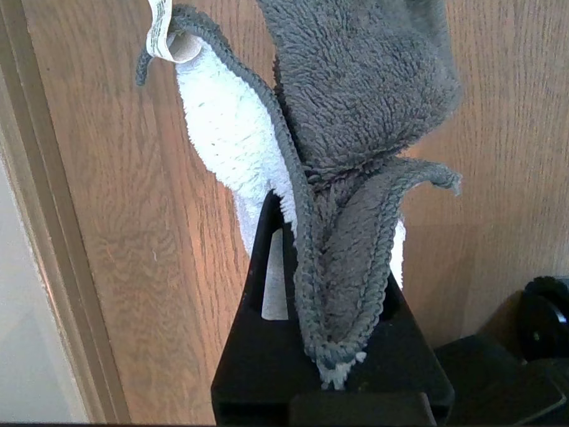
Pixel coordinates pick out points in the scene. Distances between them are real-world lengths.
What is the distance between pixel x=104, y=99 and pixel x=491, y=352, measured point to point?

0.517 m

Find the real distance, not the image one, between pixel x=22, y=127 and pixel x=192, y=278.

0.261 m

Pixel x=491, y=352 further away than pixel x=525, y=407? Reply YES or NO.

YES

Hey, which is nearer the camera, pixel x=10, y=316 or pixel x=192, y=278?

Pixel x=10, y=316

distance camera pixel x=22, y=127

0.408 m

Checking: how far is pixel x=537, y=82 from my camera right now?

0.428 m

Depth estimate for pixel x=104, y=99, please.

0.433 m

